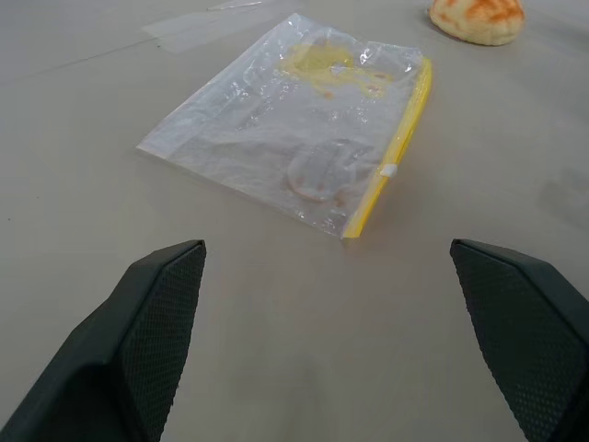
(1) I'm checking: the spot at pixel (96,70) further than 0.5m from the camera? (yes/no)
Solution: No
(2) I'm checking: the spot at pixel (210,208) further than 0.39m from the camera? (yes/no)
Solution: No
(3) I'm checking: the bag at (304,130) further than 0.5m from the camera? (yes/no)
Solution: No
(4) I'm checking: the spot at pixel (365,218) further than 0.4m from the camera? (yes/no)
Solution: No
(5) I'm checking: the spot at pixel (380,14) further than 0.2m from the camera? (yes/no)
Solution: Yes
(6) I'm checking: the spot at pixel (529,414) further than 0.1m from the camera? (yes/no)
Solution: No
